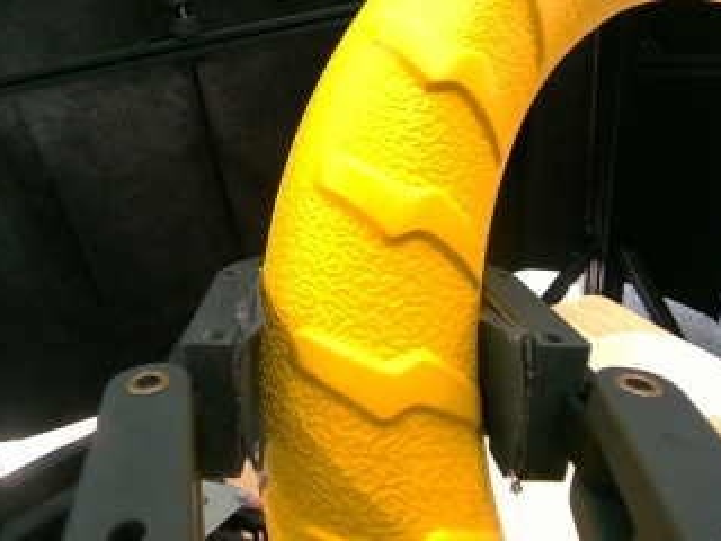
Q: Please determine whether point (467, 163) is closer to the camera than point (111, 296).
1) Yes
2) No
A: 1
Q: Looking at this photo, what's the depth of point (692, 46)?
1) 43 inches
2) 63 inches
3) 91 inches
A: 1
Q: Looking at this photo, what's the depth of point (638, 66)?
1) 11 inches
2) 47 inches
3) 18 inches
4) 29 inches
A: 2
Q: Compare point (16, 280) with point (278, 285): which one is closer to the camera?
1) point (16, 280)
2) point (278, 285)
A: 2
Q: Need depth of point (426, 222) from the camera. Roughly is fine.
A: 3 inches
